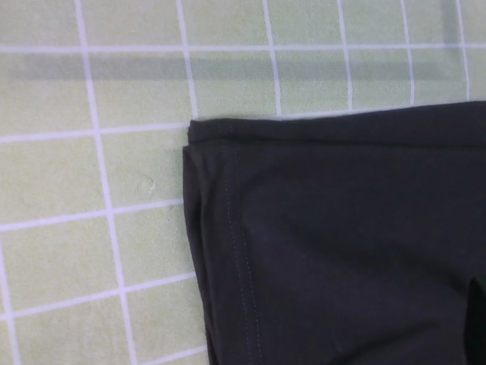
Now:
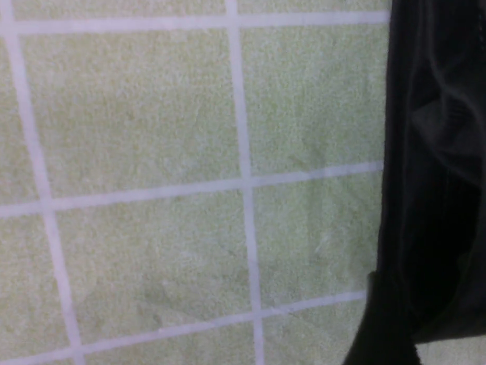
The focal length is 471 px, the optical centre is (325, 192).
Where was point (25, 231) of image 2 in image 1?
out of view
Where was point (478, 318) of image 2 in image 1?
out of view
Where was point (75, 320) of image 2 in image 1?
out of view
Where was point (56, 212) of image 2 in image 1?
out of view
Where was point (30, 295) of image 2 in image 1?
out of view
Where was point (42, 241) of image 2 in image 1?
out of view
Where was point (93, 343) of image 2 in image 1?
out of view
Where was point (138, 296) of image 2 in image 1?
out of view
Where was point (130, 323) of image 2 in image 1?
out of view
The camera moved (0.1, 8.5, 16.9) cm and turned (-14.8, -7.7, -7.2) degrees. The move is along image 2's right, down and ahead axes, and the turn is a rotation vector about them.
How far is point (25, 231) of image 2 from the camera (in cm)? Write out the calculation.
In image 1: out of view, so can't triangulate
Depth by eye ≈ 11.3 cm
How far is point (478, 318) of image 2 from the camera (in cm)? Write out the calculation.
In image 1: out of view, so can't triangulate
Depth by eye ≈ 11.8 cm
